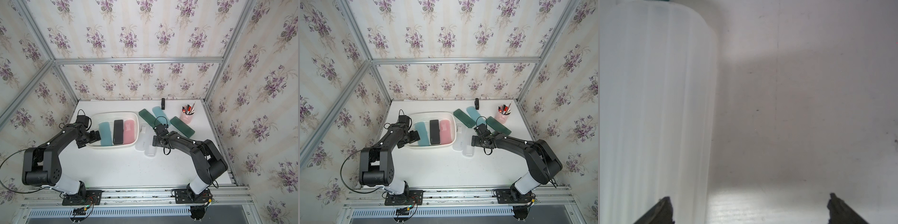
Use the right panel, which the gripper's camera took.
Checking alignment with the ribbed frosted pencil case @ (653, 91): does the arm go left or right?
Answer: Hmm, left.
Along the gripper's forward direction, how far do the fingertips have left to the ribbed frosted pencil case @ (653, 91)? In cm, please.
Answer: It's 5 cm.
